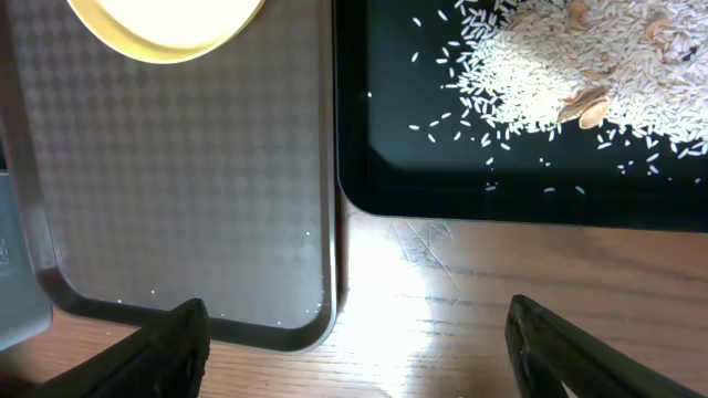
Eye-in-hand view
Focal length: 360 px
What's the approach distance from the fingertips to the black tray near 444,181? Answer in a sentence.

To be level with the black tray near 444,181, the gripper must still advance 0.148m.

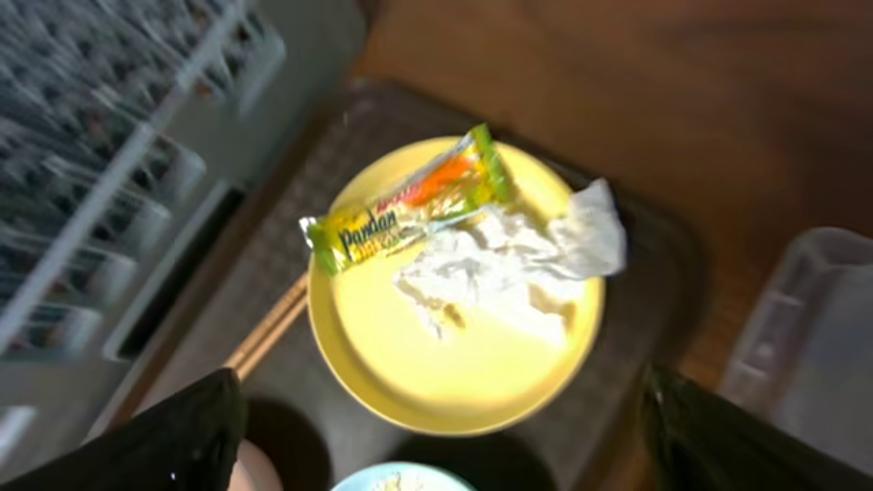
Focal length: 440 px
What's the approach distance from the fingertips to the snack wrapper near 407,205? Answer in a sentence.

To be level with the snack wrapper near 407,205, the gripper must still advance 0.204m.

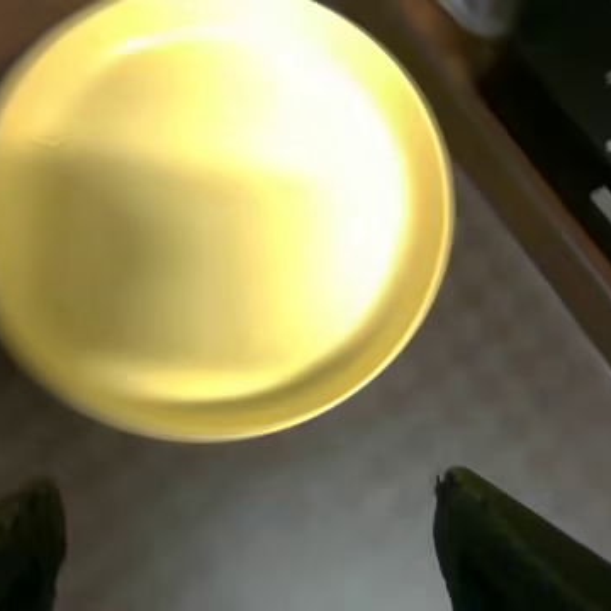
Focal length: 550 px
What's the approach distance from the fingertips to the plate near 204,211? Answer in a sentence.

To be level with the plate near 204,211, the gripper must still advance 0.151m.

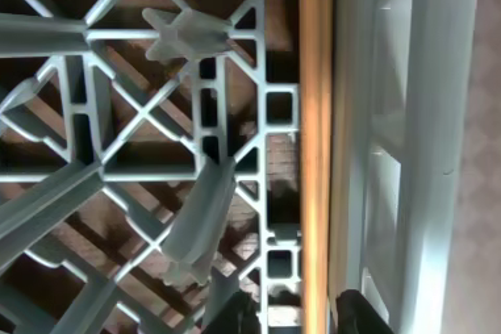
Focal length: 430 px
What's the approach distance from the fingertips to the wooden chopstick near 316,96? Answer in a sentence.

To be level with the wooden chopstick near 316,96, the gripper must still advance 0.079m.

